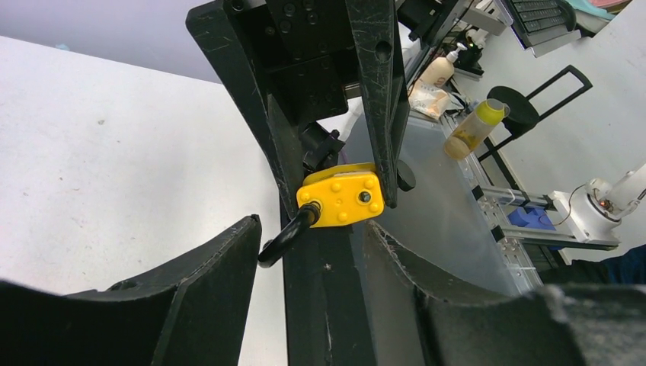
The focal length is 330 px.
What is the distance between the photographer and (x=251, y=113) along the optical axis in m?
0.177

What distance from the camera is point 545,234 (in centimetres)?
81.1

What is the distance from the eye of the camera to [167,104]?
65.5 cm

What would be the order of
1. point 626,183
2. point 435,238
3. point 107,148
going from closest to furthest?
1. point 107,148
2. point 435,238
3. point 626,183

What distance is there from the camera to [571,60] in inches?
82.08

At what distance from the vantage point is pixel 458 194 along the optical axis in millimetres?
821

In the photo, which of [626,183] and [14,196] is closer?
[14,196]

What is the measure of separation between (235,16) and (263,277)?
0.414 m

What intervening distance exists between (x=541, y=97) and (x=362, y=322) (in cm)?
206.8

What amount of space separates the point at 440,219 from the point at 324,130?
37.4 cm

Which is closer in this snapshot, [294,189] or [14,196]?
[294,189]

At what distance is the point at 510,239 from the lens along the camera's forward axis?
30.29 inches

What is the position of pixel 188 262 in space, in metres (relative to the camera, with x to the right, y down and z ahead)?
(-0.037, 0.021, 0.092)

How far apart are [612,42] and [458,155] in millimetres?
1833

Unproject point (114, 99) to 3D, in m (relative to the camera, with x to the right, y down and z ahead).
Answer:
(-0.389, -0.165, 0.616)

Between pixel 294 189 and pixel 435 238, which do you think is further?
pixel 435 238

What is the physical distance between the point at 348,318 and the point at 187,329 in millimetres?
488

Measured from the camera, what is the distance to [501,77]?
251.1cm

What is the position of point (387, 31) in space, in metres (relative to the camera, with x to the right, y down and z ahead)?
(0.031, -0.072, 0.153)

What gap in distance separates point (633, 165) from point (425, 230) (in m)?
1.792

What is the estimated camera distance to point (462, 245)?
71.7 cm

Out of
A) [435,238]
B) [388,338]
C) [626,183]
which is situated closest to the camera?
[388,338]

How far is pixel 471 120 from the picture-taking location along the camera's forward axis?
32.74 inches
